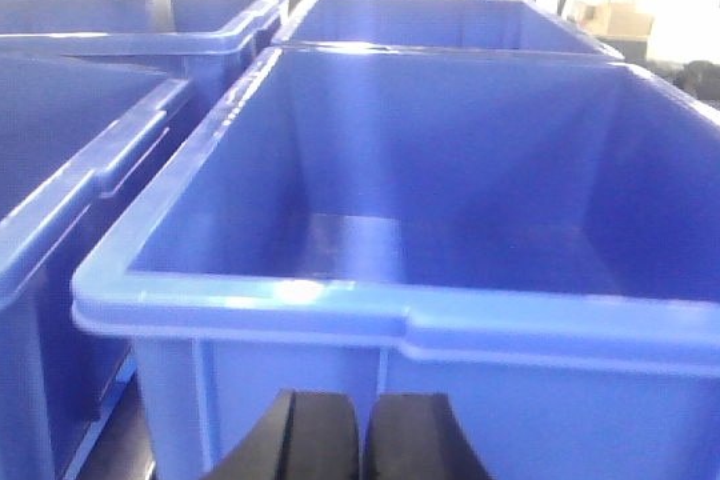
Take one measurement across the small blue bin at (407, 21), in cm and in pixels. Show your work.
Physical size ≈ 33.8 cm
Endpoints: (290, 17), (578, 28)
Size in pixels = sqrt((578 - 290)^2 + (28 - 17)^2) = 288 px
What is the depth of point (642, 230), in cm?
53.9
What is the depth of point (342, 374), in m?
0.240
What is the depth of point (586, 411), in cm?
24.2
